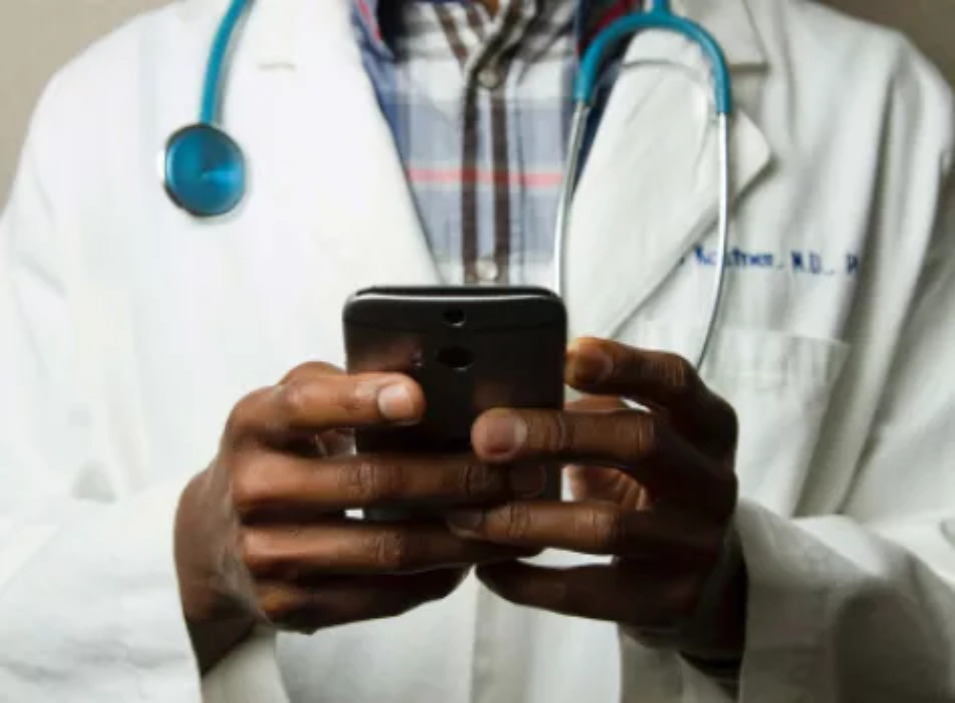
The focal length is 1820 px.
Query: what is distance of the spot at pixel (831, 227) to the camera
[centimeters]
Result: 82.2 centimeters.
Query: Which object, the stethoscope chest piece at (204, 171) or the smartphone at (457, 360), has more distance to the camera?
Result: The farther one is the stethoscope chest piece.
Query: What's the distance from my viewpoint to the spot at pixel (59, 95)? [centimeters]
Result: It's roughly 85.5 centimeters from the lens.
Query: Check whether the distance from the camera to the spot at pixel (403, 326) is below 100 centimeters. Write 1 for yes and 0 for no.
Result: 1
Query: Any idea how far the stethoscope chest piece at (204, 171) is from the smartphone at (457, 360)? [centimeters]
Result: My estimate is 24.8 centimeters.
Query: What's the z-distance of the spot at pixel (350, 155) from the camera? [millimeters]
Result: Maybe 794 millimeters.
